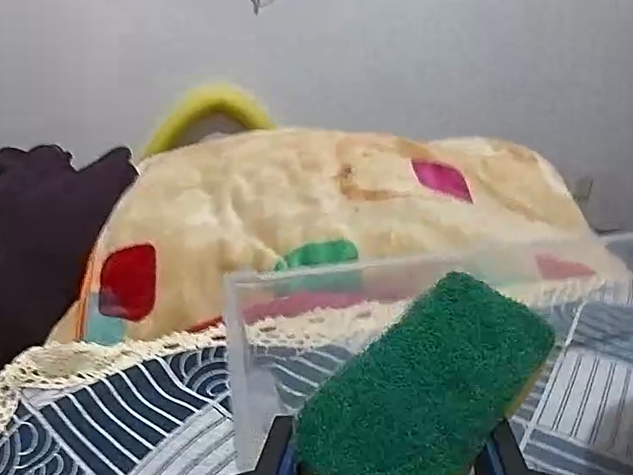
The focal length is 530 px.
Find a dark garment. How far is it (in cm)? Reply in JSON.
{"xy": [33, 226], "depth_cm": 54.1}
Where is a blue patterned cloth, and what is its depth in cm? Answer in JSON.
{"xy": [91, 470], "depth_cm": 21.5}
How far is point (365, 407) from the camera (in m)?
0.109
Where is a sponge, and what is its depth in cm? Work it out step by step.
Pixel: (394, 431)
Opposite edges: (357, 355), (481, 448)
Size in pixels = √((481 − 357)² + (448 − 355)²) = 155 px
Physical size ≈ 3.4 cm
Depth = focal length × physical size / size in pixels = 530 × 3.4 / 155 = 11.6 cm
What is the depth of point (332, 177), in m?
0.695
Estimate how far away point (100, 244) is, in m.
0.569
